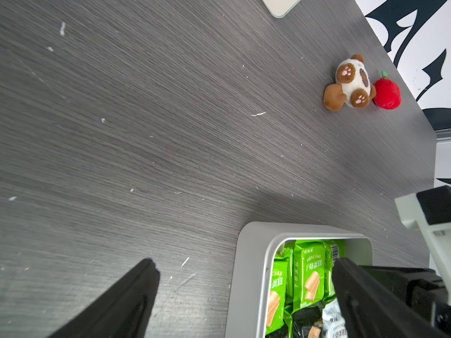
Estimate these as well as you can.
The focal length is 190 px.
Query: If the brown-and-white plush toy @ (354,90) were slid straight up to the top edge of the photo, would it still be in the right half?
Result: yes
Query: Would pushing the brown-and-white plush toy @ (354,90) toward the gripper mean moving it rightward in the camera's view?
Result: no
